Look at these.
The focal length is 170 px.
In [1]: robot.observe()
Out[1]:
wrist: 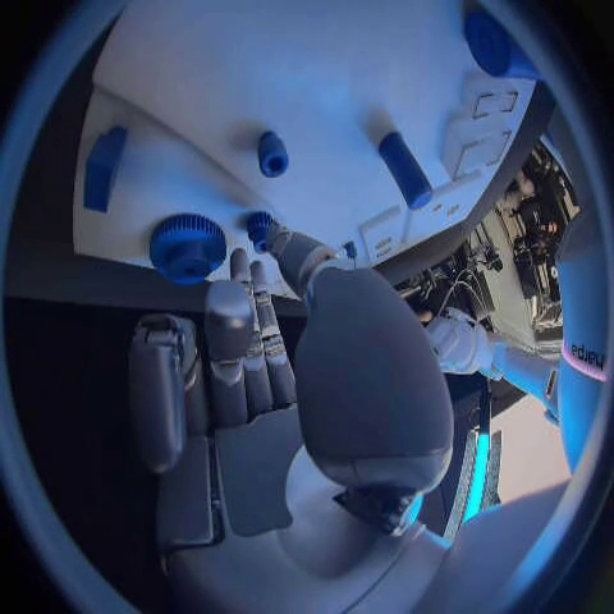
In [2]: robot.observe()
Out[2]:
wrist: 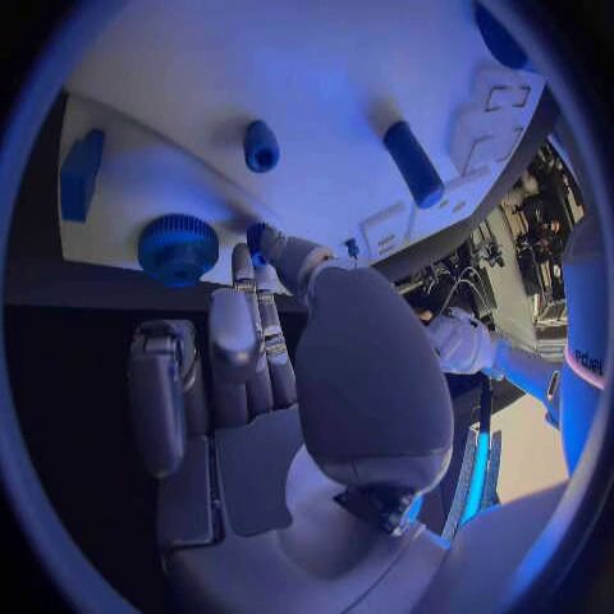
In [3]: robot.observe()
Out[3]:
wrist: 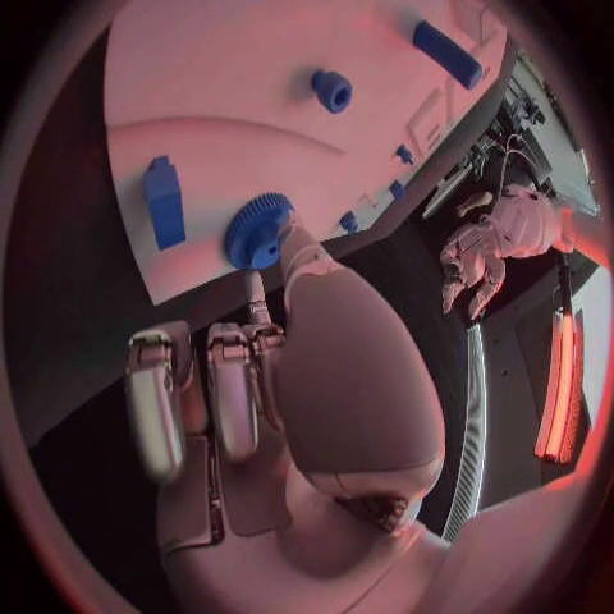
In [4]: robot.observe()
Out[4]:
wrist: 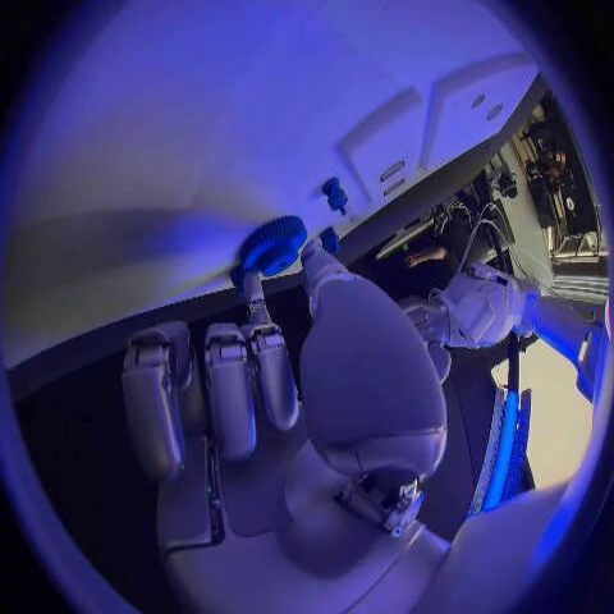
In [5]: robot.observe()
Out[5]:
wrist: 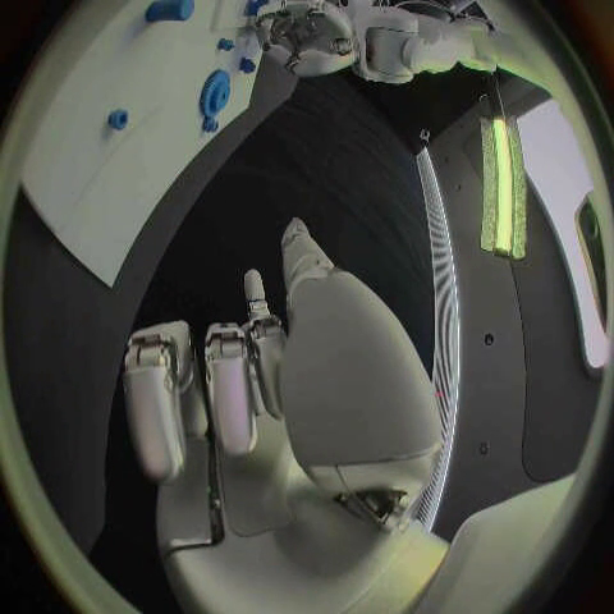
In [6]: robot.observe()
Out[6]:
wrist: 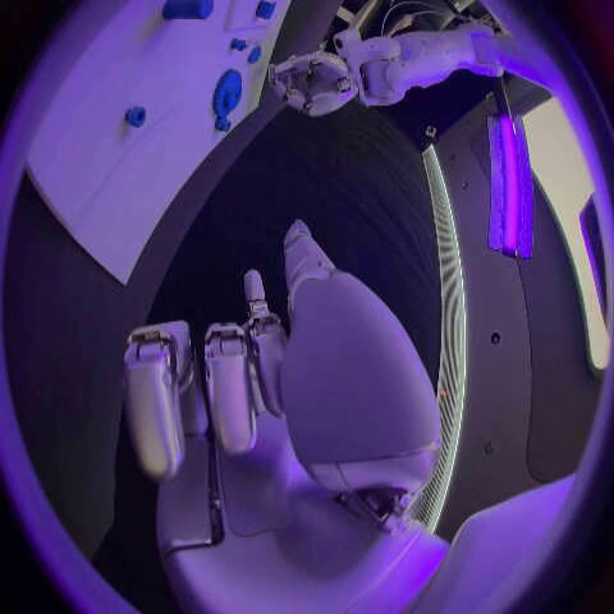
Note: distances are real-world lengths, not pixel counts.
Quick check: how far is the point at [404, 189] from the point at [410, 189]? 4.7 inches
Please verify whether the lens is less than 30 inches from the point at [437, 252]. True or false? false
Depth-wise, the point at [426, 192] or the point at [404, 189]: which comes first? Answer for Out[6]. The point at [404, 189].
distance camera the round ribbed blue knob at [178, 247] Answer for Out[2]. It's roughly 3.7 inches from the lens.
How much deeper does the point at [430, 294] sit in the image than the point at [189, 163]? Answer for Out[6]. It's 41.1 inches deeper.
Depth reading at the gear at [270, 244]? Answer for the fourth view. Roughly 5.2 inches from the viewpoint.
